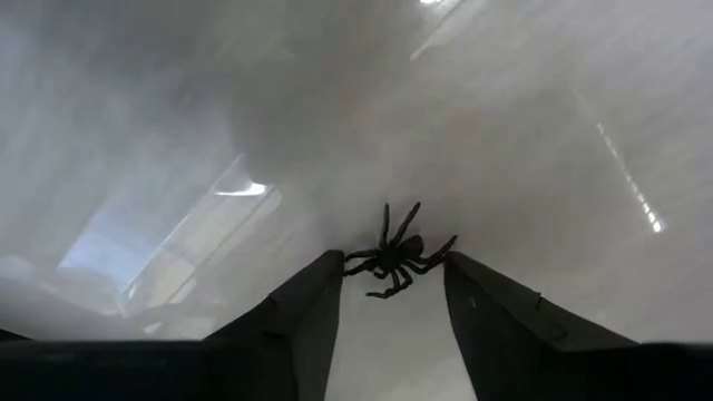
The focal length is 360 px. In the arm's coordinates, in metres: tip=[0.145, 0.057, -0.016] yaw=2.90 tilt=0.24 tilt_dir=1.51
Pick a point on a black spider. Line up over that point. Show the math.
Black spider: pixel (397, 255)
Where the gripper would land: (393, 266)
Error right in the picture: about 0.000 m
Error up in the picture: about 0.008 m
Picture right, in the arm's axes = (cos(yaw), sin(yaw)) = (cos(2.90), sin(2.90)) = (-0.971, 0.239)
Picture up, in the arm's axes = (-sin(yaw), cos(yaw)) = (-0.239, -0.971)
Move = error right * picture right + error up * picture up = 0.000 * (-0.971, 0.239) + 0.008 * (-0.239, -0.971) = (-0.002, -0.008) m
New position = tip + move = (0.145, 0.057) + (-0.002, -0.008) = (0.143, 0.049) m
Length of the move = sqrt((-0.002)^2 + (-0.008)^2) = 0.008 m
Lined up to begin with (within 0.02 m)? 0.008 < 0.02, so yes
